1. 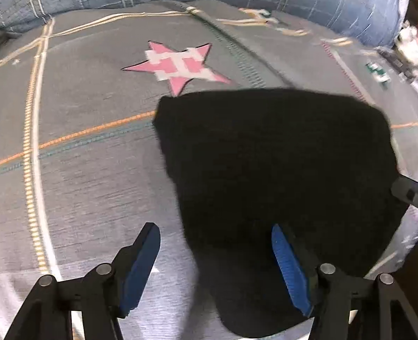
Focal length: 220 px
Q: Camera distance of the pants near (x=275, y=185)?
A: 14.9 centimeters
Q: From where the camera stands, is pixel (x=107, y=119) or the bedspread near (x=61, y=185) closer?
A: the bedspread near (x=61, y=185)
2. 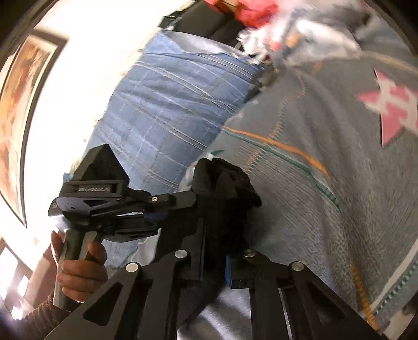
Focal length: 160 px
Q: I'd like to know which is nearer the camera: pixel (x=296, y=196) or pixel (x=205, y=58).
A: pixel (x=296, y=196)
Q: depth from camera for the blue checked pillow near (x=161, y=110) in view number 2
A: 45.6 centimeters
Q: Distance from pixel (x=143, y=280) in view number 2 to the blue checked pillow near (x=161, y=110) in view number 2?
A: 49.2 centimeters
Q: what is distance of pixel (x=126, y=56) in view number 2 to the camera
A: 58.3 centimeters
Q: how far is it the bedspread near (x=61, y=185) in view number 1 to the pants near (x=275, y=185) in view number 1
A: 16.3 centimeters
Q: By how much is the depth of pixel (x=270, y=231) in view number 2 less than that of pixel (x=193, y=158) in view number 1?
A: 3.8 centimeters
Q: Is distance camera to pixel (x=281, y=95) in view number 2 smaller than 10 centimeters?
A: no
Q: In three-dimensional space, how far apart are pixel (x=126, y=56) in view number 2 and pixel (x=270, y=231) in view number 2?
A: 99.0 centimeters
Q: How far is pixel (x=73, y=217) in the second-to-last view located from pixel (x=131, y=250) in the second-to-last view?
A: 8.3 centimeters
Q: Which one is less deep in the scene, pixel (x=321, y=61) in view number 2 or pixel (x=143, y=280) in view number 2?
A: pixel (x=143, y=280) in view number 2
